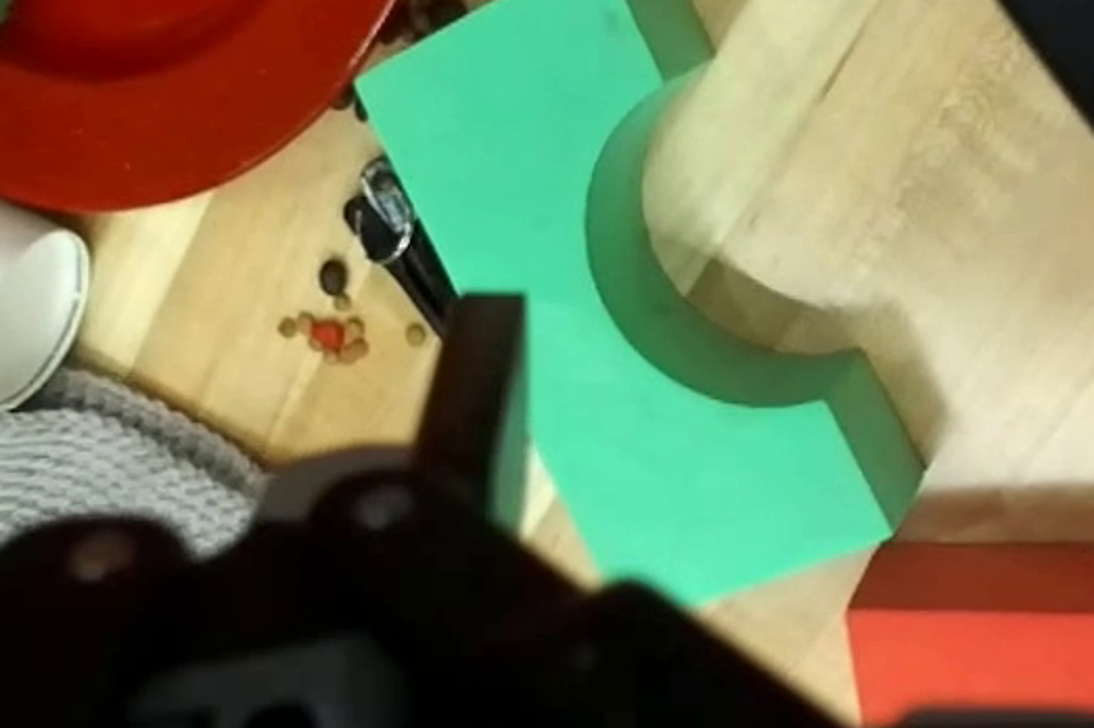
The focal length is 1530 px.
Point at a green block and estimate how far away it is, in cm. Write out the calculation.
Pixel: (720, 444)
Edge pixels: (500, 0), (786, 571)
Span in the image = sqrt((786 - 500)^2 + (571 - 0)^2) = 639 px
True span: about 15.1 cm
Distance = focal length * true span / span in the image = 1530 * 15.1 / 639 = 36.2 cm
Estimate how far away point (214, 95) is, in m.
0.41
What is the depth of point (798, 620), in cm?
41.3
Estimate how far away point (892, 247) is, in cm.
37.8
